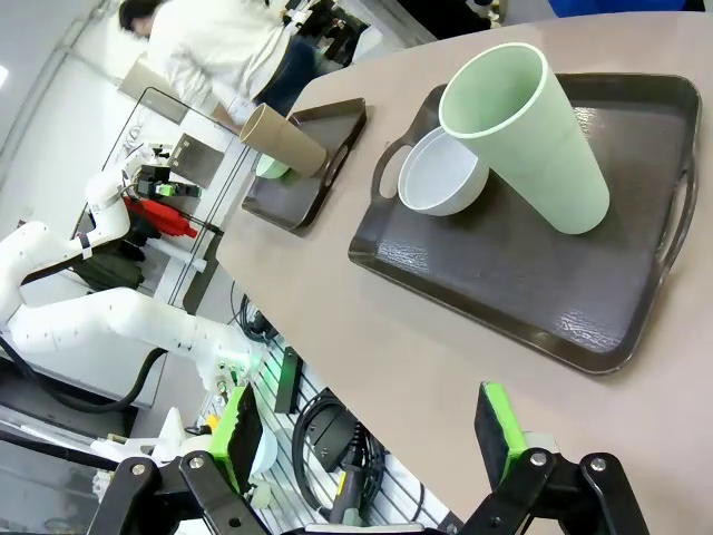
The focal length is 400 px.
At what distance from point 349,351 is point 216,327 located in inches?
23.23

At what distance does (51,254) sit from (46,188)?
359.5 centimetres

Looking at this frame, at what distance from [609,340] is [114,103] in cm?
448.4

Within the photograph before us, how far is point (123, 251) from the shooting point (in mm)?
3785

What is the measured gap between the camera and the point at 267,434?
0.768m

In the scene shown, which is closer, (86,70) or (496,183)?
(496,183)

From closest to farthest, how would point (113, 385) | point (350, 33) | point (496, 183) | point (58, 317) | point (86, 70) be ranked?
point (496, 183) → point (58, 317) → point (350, 33) → point (86, 70) → point (113, 385)

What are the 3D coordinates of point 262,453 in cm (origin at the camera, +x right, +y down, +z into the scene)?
(-20.0, 35.2, 74.0)

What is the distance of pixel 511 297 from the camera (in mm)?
356

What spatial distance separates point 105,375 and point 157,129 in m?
2.818

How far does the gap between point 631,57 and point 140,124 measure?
4332mm

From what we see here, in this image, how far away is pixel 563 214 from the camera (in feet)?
0.985

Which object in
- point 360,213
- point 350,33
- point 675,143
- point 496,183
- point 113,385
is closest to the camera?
point 675,143

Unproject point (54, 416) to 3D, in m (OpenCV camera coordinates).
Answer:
(-3.744, 1.695, 3.682)

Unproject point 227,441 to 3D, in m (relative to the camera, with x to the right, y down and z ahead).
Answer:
(-0.038, 0.047, 0.105)

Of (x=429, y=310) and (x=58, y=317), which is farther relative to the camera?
(x=58, y=317)

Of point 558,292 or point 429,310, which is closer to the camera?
point 558,292

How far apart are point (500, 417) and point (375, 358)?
35.8 cm

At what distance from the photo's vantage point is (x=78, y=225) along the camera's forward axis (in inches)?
137.60

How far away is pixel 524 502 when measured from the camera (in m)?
0.075

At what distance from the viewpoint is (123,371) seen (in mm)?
4047

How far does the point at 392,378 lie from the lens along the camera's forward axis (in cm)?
43.5

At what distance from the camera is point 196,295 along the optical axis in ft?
13.514
